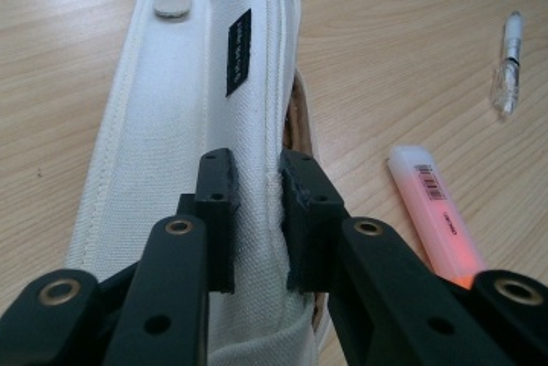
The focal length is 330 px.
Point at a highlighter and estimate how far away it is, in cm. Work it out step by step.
Location: (437, 221)
Edges: (414, 225), (454, 206)
Size in the image = √((454 − 414)² + (225 − 206)²) = 44 px
True size ≈ 2.3 cm
Depth = focal length × true size / size in the image = 330 × 2.3 / 44 = 17.2 cm
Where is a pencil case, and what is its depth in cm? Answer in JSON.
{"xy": [163, 130], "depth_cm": 19.4}
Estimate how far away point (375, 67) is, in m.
0.255
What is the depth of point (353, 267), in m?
0.069
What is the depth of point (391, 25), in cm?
28.6
